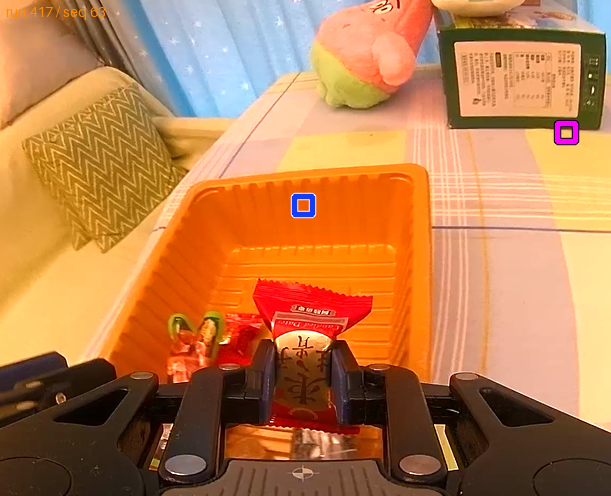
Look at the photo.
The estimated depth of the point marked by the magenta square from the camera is 39.9cm.
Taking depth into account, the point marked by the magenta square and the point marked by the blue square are 34.0cm apart.
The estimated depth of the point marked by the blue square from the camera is 34.9cm.
